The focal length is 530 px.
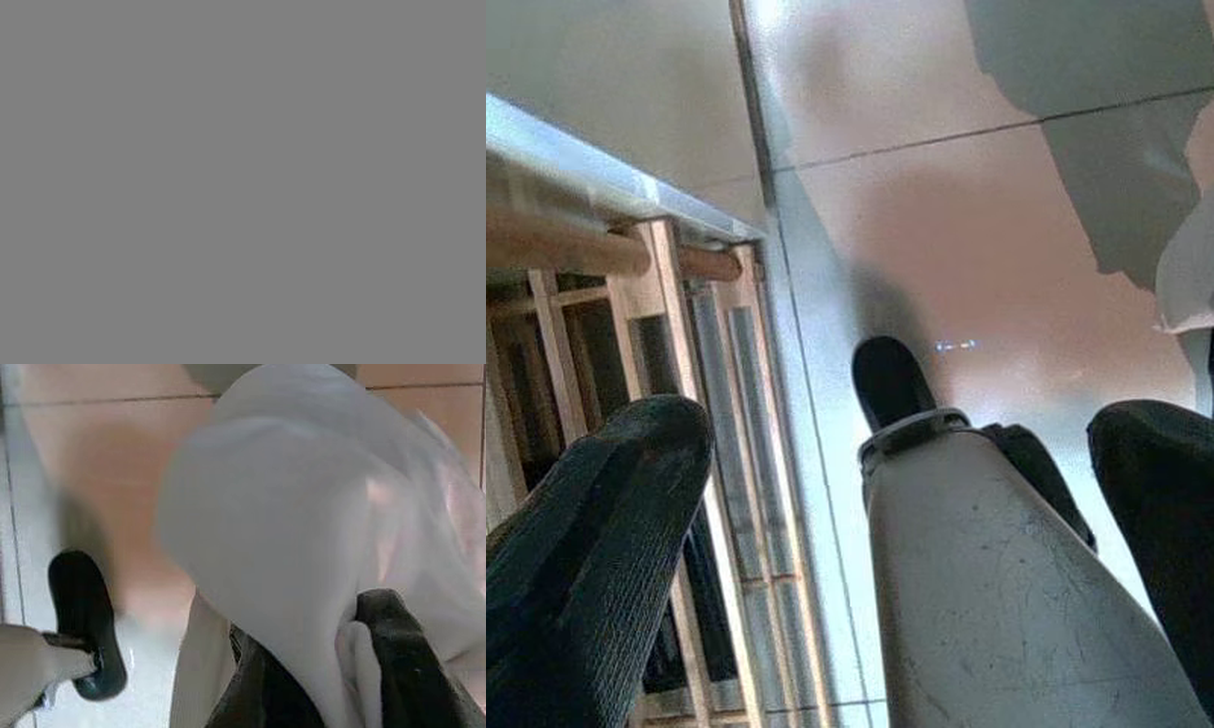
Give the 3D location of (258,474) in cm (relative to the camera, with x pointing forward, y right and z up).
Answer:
(9.9, 0.3, 1.3)

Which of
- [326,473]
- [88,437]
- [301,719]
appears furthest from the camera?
[88,437]

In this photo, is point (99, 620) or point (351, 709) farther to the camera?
point (99, 620)

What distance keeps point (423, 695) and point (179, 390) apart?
0.587 m

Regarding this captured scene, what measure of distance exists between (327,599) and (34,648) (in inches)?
19.16

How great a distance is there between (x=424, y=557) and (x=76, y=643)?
0.576 meters

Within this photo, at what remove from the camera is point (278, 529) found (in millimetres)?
86

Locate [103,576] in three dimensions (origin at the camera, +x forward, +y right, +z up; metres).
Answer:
(0.657, -0.170, -0.038)

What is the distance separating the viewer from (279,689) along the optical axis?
0.204 ft

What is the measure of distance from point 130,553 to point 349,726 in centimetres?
59.8

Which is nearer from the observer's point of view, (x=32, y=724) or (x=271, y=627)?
(x=271, y=627)

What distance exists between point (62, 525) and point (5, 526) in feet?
0.227

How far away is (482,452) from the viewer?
0.580 meters

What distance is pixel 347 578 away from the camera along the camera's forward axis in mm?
80

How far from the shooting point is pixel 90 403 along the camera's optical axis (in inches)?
24.93

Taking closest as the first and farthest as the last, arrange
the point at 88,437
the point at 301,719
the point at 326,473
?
the point at 301,719 → the point at 326,473 → the point at 88,437

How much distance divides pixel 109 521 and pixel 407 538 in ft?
1.858

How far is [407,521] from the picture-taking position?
113mm

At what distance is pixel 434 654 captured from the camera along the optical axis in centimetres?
6.7

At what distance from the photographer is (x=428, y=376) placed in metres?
0.578

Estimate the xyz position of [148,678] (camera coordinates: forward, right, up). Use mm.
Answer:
(645, -115, -163)

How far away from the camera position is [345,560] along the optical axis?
81 mm

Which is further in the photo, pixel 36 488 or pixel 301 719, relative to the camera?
pixel 36 488
